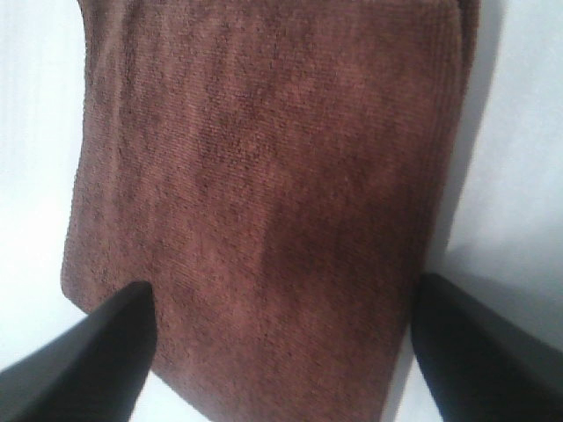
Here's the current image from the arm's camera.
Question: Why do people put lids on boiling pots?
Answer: A lid traps heat and steam, so the water boils faster and uses less energy.

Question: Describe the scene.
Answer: A reddish-brown cloth lies on a pale, plain surface and fills much of the view. Two dark, blurry gripper fingertips show at the lower left and lower right.

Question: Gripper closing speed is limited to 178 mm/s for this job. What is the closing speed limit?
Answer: 178 mm/s

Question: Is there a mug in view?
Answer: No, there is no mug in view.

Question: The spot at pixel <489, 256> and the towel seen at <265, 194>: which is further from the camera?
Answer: towel seen at <265, 194>

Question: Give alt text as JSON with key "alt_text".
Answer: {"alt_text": "A reddish-brown cloth on a pale surface, with two dark gripper fingertips at the bottom of the view."}

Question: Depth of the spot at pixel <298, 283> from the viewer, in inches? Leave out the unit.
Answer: 5.2

